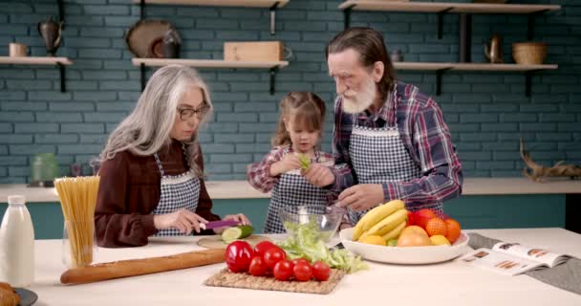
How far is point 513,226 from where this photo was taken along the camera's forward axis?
14.2 feet

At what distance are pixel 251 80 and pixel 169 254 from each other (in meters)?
2.80

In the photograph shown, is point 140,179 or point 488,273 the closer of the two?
point 488,273

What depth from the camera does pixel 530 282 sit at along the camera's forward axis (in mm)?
1720

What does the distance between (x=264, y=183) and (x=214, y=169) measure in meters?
1.65

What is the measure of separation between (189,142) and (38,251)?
2.62ft

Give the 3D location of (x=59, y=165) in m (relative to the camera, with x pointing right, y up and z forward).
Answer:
(-1.64, -0.09, 4.55)

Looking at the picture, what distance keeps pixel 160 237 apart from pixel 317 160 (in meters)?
1.11

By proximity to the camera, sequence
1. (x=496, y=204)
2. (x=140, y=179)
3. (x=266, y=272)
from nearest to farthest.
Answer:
(x=266, y=272) < (x=140, y=179) < (x=496, y=204)

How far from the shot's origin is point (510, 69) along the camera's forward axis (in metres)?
4.80

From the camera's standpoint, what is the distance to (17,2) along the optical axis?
4441 mm

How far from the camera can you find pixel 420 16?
15.9 feet

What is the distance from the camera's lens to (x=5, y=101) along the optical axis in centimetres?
448

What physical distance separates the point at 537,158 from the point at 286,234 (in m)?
3.27

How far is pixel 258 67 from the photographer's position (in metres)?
4.67

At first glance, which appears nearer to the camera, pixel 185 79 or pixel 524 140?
pixel 185 79

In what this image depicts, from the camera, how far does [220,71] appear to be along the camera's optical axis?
467 centimetres

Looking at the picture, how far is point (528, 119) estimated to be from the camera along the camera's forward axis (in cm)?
503

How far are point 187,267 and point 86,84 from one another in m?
3.05

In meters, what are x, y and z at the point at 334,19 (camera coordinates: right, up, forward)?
(0.33, 1.00, 4.78)

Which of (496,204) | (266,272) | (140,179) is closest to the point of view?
(266,272)

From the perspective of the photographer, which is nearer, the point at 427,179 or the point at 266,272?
the point at 266,272

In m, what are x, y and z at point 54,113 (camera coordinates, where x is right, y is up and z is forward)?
(-1.67, 0.28, 4.54)
